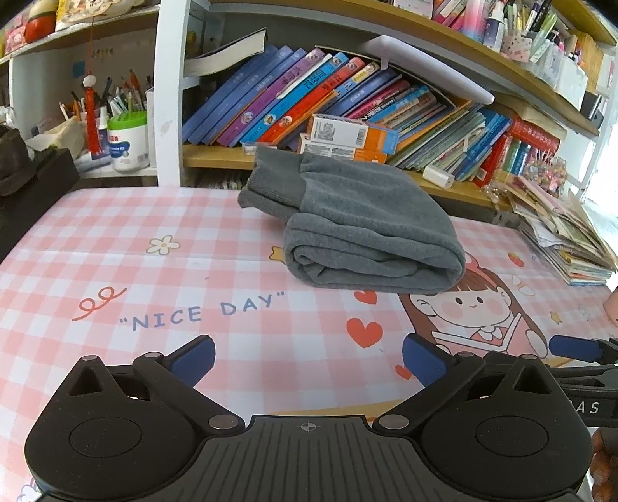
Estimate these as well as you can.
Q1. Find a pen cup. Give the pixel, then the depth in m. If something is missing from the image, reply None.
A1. (126, 131), 0.397 meters

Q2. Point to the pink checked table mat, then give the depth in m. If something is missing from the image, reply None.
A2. (161, 278), 0.259 meters

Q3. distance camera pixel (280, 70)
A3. 0.410 meters.

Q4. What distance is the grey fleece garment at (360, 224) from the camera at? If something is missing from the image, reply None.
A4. 0.259 meters.

